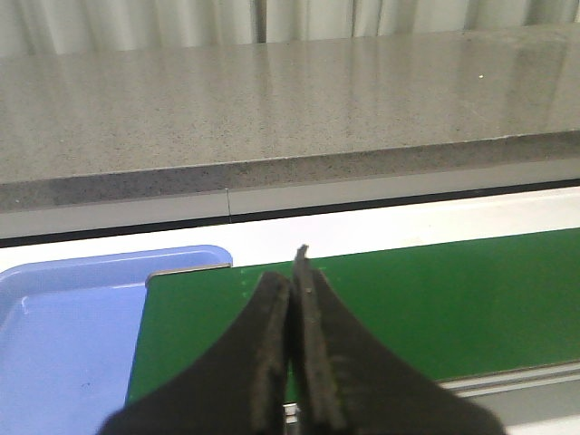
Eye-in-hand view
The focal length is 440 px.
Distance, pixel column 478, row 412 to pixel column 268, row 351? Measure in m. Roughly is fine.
0.03 m
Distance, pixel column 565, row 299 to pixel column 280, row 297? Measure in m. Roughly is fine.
0.37 m
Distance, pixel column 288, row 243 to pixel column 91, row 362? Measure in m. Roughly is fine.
0.26 m
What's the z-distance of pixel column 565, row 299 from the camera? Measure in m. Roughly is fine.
0.38 m
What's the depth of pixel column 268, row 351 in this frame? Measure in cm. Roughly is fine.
8 cm
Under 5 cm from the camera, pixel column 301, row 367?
no
